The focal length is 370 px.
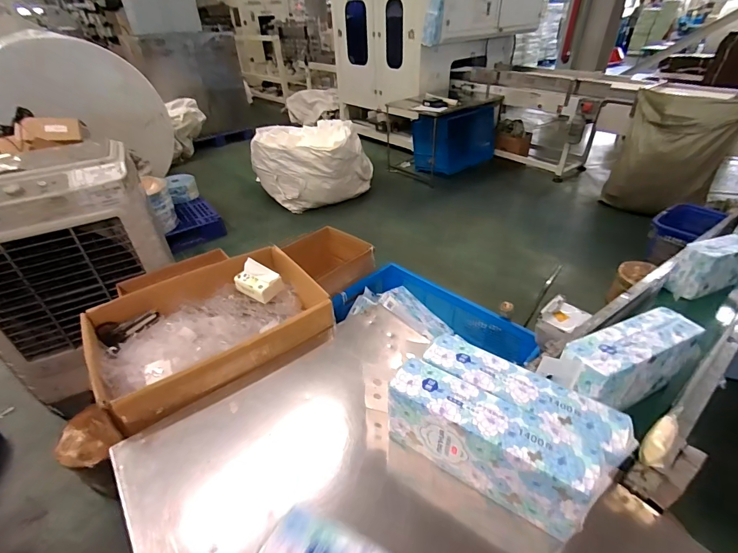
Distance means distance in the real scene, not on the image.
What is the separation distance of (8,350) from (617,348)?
1.747 m

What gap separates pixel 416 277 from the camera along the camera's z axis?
6.085ft

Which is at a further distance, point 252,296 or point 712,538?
point 712,538

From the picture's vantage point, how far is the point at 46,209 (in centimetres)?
110.3

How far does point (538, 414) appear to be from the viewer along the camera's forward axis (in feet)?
2.039

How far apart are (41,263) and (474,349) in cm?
134.2

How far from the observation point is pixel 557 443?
1.896 feet

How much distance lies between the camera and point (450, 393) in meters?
0.656

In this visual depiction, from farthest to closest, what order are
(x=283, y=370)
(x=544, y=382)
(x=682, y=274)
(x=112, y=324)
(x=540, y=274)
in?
(x=540, y=274)
(x=682, y=274)
(x=112, y=324)
(x=283, y=370)
(x=544, y=382)

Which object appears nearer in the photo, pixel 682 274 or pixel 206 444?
pixel 206 444

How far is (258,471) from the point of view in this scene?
2.309ft

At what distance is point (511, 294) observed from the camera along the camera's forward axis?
2251 millimetres

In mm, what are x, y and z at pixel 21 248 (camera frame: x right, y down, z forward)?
(-1070, -84, 1136)

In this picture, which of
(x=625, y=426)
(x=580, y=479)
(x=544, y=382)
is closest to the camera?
(x=580, y=479)

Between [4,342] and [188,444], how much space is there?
38.16 inches

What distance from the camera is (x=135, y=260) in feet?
4.312

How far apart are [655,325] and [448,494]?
1.817ft

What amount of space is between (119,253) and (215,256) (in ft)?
1.018

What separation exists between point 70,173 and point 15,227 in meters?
0.221

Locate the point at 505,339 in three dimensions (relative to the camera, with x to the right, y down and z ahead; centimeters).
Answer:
(60.2, 28.1, 161.6)

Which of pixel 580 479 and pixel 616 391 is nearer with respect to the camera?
pixel 580 479

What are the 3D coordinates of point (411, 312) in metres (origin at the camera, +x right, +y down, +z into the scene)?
(0.195, 0.168, 1.700)

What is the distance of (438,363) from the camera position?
28.12 inches
